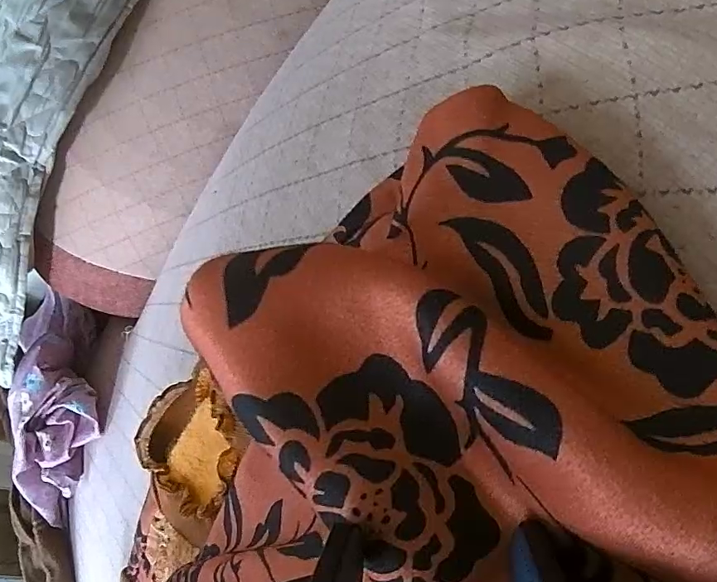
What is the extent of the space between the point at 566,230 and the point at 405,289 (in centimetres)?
4.1

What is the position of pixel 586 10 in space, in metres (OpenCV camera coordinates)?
(0.073, -0.104, 0.148)

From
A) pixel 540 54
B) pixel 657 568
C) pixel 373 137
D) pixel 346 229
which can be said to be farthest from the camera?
pixel 373 137

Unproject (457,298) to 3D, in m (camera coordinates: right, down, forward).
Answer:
(0.022, 0.001, 0.112)

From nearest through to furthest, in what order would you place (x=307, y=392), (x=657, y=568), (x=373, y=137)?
(x=657, y=568) < (x=307, y=392) < (x=373, y=137)

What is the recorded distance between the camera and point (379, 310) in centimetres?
11.8

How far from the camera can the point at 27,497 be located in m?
0.569

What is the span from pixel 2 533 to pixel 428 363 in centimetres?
135.6

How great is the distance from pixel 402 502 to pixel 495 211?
0.077 metres

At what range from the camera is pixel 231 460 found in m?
0.229

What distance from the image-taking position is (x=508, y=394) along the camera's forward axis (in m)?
0.095

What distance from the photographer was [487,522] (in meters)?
0.102

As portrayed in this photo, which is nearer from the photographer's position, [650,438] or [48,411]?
[650,438]

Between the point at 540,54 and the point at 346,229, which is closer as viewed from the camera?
the point at 540,54

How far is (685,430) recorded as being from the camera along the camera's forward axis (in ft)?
0.259

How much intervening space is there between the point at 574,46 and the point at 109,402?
57.0cm

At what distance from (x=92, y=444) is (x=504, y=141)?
0.599m

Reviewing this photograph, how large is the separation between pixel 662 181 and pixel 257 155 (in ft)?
0.912

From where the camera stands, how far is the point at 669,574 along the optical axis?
0.068 m

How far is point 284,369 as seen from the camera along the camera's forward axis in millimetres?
121

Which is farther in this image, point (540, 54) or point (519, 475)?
point (540, 54)

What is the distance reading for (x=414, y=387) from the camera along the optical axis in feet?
0.376

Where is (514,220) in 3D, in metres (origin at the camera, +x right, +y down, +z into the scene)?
(0.038, -0.019, 0.124)
